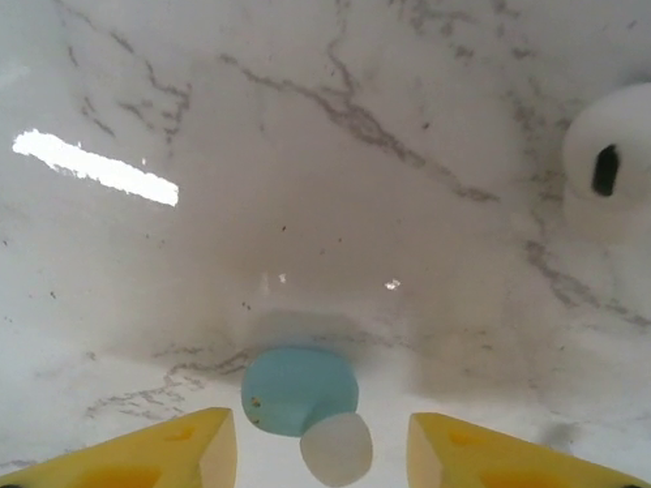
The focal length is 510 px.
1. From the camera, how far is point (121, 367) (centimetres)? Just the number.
10.3
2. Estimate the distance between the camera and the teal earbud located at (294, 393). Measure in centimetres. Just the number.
8.9
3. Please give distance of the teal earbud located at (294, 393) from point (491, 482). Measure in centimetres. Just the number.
3.5
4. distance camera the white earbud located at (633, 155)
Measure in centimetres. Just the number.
6.2
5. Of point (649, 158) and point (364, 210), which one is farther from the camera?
point (364, 210)
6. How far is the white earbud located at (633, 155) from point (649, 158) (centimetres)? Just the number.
0.2
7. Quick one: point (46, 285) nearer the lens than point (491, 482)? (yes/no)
No.
